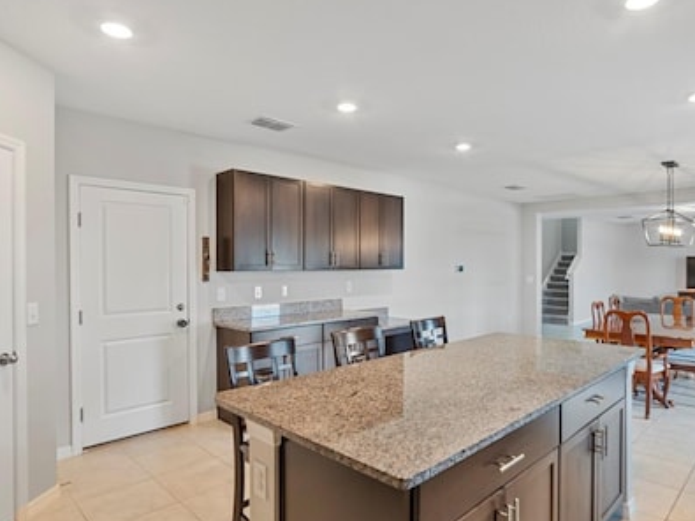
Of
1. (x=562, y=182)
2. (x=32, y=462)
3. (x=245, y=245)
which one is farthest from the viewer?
(x=562, y=182)

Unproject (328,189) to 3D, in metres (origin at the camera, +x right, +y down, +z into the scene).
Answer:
(-0.17, -0.68, 4.84)

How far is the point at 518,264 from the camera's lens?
320 inches

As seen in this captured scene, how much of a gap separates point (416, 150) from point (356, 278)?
159 cm

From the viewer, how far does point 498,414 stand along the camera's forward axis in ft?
4.99

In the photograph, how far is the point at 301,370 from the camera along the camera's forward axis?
4210 mm

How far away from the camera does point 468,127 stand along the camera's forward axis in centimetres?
393

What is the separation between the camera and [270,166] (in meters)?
4.79

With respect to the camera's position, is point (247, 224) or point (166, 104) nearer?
point (166, 104)

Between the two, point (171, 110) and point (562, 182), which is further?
point (562, 182)

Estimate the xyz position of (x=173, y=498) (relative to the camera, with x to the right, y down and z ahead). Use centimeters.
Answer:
(-103, 143, 289)

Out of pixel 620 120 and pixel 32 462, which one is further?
pixel 620 120

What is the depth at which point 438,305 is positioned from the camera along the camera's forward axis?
6.56 m

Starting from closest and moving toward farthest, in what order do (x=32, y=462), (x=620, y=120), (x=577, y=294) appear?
(x=32, y=462) < (x=620, y=120) < (x=577, y=294)

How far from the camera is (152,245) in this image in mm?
4051

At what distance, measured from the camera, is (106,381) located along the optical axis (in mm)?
3824

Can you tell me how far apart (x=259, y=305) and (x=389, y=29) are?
2.88 metres

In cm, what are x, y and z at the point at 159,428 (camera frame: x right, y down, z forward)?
(-154, 141, 407)

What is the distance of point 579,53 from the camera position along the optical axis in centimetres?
253

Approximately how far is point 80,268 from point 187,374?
1174 mm

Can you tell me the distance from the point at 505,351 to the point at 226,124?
2.77m

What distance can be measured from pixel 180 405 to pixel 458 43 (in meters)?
3.50

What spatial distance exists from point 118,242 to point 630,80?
3.72m
